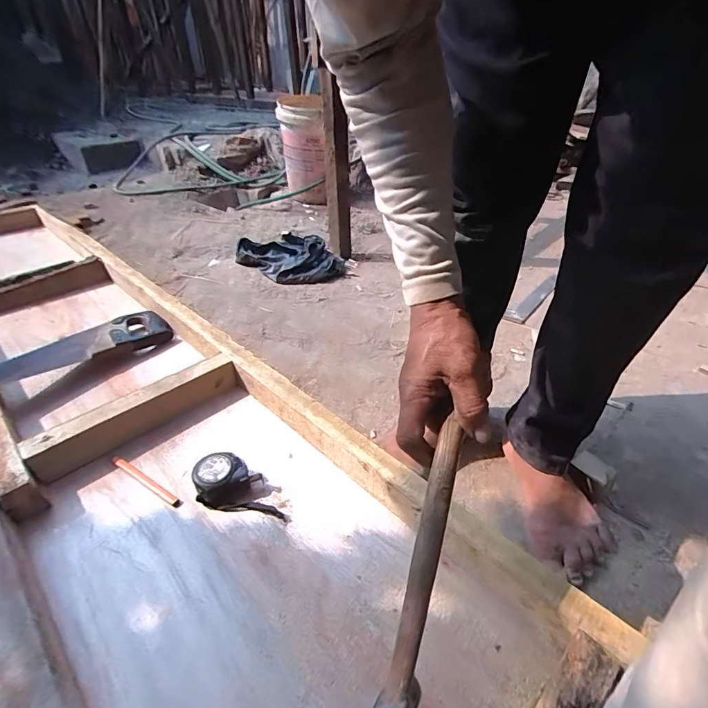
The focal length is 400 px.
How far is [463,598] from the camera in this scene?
426mm

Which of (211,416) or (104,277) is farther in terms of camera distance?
(104,277)

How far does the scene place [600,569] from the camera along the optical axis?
49.3cm

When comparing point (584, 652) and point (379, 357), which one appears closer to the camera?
point (584, 652)

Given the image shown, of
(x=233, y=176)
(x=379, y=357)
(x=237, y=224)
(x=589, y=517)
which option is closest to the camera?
(x=589, y=517)

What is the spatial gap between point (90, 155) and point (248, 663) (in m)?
2.72

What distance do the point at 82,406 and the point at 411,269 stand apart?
643mm

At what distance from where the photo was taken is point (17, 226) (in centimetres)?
136.3

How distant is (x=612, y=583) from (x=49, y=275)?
127.9 cm

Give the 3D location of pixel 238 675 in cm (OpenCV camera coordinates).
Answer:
(-10.9, 30.5, 39.2)

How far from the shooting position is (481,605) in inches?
16.54

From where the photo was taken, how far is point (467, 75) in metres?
0.39

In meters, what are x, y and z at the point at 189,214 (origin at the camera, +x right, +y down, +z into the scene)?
(-0.664, -0.568, 1.668)

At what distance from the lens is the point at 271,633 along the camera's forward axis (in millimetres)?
418

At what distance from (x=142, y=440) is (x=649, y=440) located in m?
0.82

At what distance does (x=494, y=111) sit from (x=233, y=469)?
51.9 centimetres

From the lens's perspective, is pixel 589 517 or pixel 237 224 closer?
pixel 589 517

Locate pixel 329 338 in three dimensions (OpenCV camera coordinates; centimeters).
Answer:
(-5.6, -3.7, 94.4)

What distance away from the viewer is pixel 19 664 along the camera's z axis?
37.1 centimetres

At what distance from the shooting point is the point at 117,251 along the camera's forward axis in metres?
1.33

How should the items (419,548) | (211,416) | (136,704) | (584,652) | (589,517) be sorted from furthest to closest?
(211,416) > (589,517) > (136,704) > (584,652) > (419,548)

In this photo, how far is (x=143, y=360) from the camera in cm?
78.1

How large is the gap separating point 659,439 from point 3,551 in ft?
3.05
